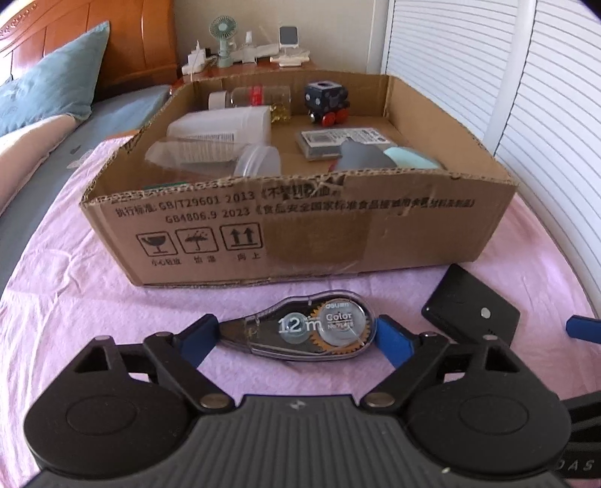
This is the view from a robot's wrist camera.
**Check the length of the correction tape. Use mm. Roughly is fine.**
It's 80mm long.

**Say how far the cardboard box at (375, 233) is from the correction tape at (311, 330). Use mm. Roughly is fine.**
The distance is about 60mm.

